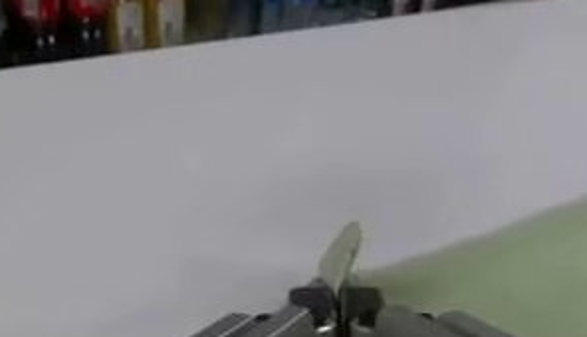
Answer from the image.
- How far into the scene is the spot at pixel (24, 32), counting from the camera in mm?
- Its depth is about 1035 mm.
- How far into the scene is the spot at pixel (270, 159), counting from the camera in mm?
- Its depth is about 314 mm.
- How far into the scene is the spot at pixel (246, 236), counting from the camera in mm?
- Its depth is about 273 mm.
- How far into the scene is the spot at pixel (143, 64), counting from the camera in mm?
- Its depth is about 366 mm.
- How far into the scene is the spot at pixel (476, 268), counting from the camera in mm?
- Its depth is about 272 mm.
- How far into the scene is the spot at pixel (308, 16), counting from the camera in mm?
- Its depth is about 1244 mm.
